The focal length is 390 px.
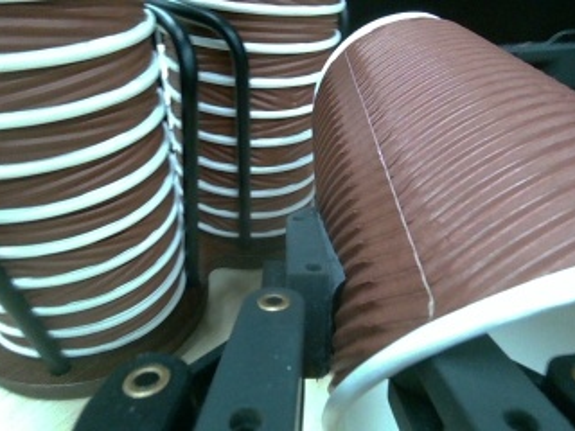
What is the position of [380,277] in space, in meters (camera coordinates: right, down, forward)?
(0.018, 0.012, 0.074)

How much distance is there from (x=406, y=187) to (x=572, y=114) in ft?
0.111

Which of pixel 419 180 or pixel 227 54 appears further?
pixel 227 54

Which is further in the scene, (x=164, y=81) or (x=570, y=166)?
(x=164, y=81)

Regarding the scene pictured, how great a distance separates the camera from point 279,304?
0.233 feet

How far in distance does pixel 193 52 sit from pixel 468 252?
113 mm

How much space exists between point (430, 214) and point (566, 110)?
34 millimetres

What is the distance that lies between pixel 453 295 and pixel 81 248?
11.6 centimetres

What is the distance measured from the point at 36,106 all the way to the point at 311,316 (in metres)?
0.087

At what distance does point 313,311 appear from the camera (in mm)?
79

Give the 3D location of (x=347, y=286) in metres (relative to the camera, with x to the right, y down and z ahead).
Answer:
(0.012, 0.015, 0.080)

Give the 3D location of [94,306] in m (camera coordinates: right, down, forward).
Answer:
(-0.071, 0.034, 0.144)

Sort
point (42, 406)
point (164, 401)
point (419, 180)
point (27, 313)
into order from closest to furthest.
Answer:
1. point (164, 401)
2. point (419, 180)
3. point (27, 313)
4. point (42, 406)

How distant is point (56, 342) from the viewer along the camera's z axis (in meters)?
0.148

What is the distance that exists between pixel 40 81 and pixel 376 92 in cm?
8.9

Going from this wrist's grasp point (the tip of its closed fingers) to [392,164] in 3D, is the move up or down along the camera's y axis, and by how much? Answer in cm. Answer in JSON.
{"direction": "up", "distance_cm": 1.9}

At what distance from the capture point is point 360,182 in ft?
0.303

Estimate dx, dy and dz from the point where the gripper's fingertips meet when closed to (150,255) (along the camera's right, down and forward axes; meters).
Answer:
(-0.064, 0.008, 0.038)

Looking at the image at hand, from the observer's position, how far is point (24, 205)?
0.368 feet

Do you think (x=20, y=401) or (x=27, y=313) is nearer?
(x=27, y=313)

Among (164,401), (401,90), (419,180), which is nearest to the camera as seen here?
(164,401)

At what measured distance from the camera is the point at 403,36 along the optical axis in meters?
0.135

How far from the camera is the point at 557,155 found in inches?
2.62

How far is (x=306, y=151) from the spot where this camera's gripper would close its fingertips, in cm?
9.9

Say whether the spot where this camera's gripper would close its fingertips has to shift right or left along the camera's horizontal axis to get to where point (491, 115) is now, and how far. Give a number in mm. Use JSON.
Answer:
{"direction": "right", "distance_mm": 32}

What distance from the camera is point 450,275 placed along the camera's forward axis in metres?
0.064

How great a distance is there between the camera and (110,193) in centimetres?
12.3
